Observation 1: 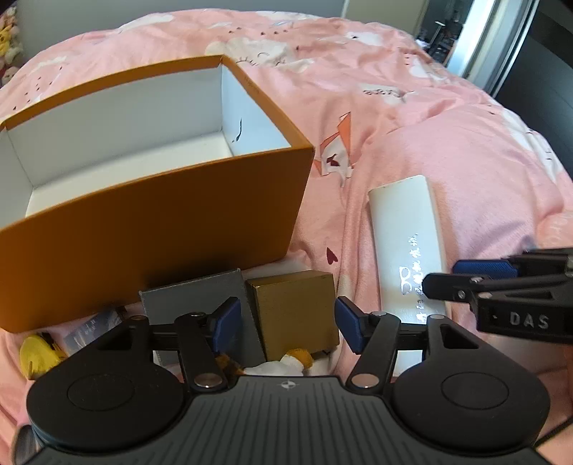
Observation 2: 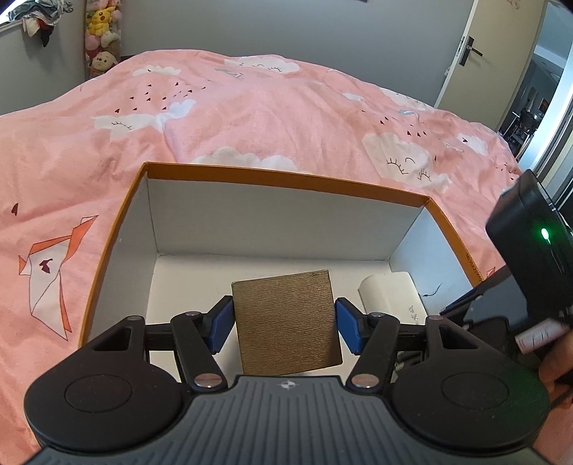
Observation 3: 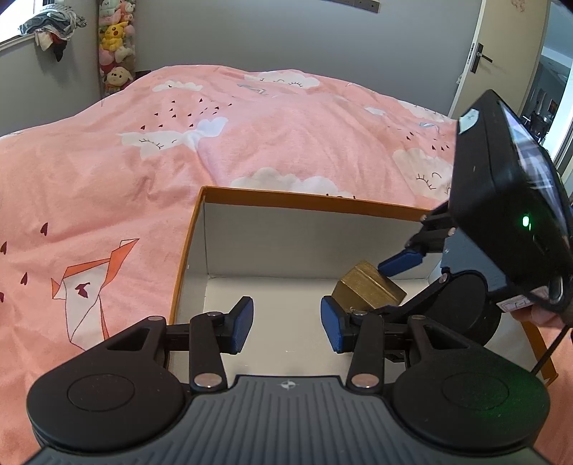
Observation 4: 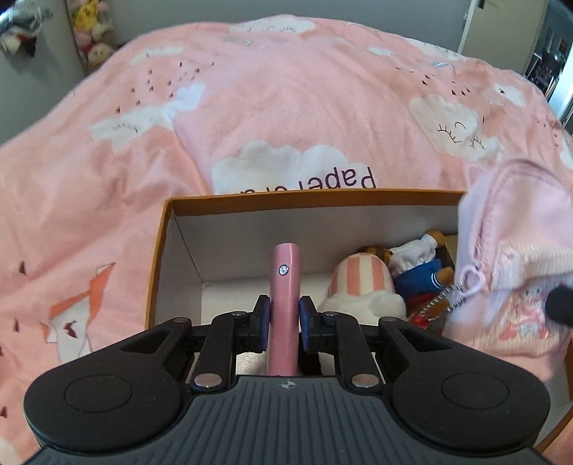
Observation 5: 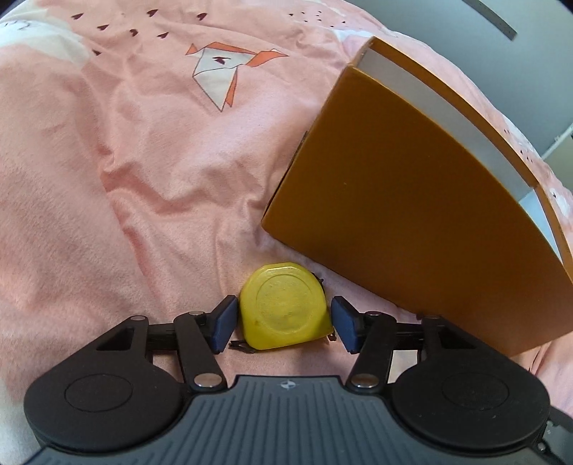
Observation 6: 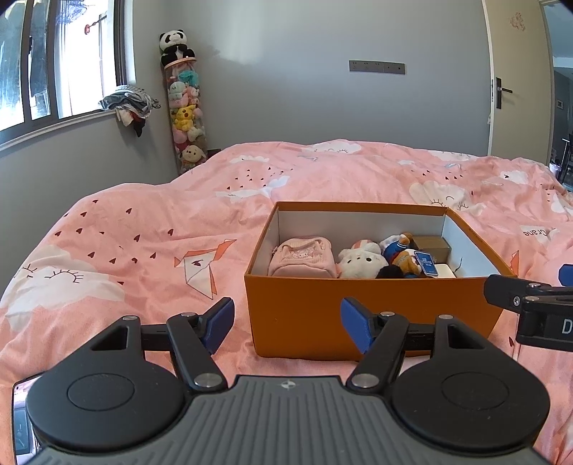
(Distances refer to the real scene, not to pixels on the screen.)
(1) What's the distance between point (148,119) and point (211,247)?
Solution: 1709 millimeters.
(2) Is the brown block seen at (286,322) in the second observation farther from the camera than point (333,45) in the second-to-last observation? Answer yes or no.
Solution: No.
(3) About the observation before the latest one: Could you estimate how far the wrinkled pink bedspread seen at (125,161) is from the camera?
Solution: 141 millimeters.
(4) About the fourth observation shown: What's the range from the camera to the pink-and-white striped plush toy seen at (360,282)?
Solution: 193 millimeters.
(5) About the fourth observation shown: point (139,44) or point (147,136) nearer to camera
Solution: Point (147,136).
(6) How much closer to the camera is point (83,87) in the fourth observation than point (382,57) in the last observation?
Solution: 1125 millimeters.
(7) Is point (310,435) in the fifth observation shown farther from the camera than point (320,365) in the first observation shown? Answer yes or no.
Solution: No.
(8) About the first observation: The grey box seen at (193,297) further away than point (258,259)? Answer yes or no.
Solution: No.
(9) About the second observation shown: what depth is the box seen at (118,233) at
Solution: 147 millimeters.
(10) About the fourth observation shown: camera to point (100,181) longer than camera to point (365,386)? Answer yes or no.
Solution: Yes.
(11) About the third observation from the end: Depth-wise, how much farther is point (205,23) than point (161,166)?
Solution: 371 millimeters.
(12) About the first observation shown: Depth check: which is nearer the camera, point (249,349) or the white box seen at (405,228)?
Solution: Point (249,349).
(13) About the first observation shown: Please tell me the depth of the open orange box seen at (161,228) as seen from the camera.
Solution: 131 millimeters.
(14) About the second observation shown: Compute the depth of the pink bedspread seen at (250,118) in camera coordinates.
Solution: 360 millimeters.
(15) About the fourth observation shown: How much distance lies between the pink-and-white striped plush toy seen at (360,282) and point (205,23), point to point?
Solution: 935 millimeters.
